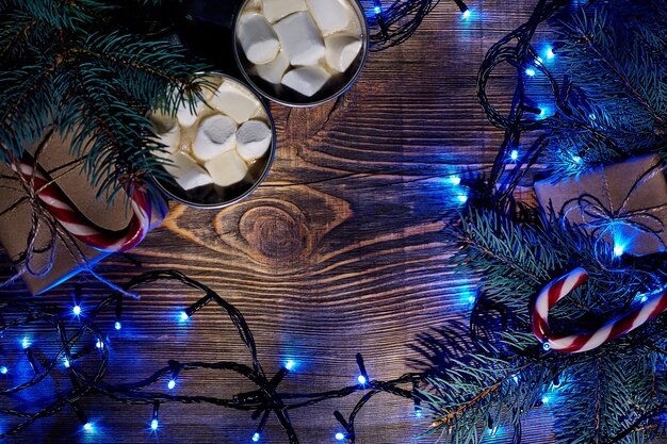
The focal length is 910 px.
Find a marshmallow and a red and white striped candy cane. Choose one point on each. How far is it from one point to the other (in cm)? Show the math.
Marshmallow: pixel (301, 38), depth ≈ 58.0 cm
Red and white striped candy cane: pixel (86, 225), depth ≈ 57.4 cm
Difference in the image plane ≈ 18.0 cm
Depth difference = 58.0 − 57.4 = 0.6 cm
Distance = √(difference in the image plane² + depth difference²) = √(18.0² + 0.6²) = 18.0 cm
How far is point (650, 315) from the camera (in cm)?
56.8
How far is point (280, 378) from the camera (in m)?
0.64
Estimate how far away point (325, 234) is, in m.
0.63
